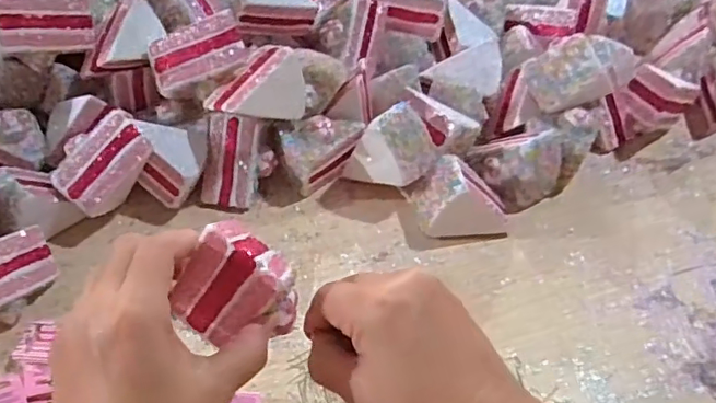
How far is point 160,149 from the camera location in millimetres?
530

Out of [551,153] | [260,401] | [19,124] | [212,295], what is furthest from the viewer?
[551,153]

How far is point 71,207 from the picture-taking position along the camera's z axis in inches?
20.06

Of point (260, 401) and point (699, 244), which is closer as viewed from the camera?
point (260, 401)

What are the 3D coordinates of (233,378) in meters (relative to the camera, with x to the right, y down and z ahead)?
(-0.059, 0.083, 0.276)

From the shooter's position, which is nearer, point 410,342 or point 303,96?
point 410,342

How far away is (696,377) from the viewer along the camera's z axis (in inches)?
20.69

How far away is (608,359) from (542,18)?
0.42 metres

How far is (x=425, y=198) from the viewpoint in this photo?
586mm

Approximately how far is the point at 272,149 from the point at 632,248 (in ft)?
1.16

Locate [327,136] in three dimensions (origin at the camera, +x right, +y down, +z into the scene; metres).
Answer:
(-0.032, -0.060, 0.591)

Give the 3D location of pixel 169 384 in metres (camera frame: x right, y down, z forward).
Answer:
(-0.081, 0.079, 0.249)

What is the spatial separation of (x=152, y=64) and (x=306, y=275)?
0.24 metres

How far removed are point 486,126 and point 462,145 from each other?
0.09 metres

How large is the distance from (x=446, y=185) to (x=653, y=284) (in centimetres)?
20.3

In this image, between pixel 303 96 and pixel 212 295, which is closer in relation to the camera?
pixel 212 295

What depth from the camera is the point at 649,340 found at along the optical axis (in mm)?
548

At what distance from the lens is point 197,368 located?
0.27m

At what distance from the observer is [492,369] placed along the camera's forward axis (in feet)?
0.92

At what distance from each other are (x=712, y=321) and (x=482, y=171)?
0.768 ft

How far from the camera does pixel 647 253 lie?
2.011 ft

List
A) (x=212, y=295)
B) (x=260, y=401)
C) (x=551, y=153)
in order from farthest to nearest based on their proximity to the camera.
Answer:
(x=551, y=153) > (x=260, y=401) > (x=212, y=295)

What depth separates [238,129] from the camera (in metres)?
0.58
